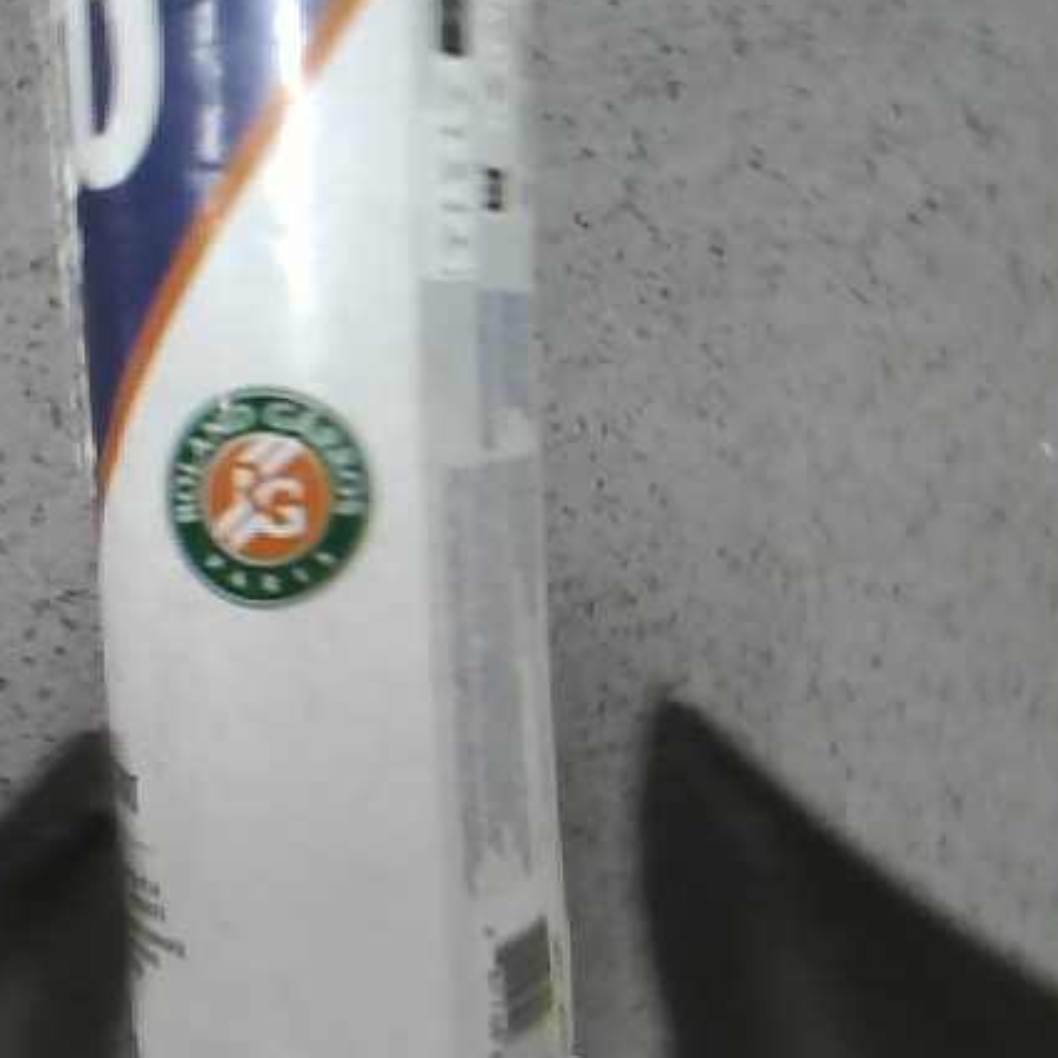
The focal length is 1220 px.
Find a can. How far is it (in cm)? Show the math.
Location: (399, 745)
Opposite edges: (100, 511), (540, 491)
Size in the image = √((540 - 100)² + (511 - 491)²) = 440 px
Physical size ≈ 4.0 cm
Distance from the camera = focal length · physical size / size in the image = 1220 · 4.0 / 440 = 11.1 cm
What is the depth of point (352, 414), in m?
0.098
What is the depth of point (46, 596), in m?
0.228
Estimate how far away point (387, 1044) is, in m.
0.098
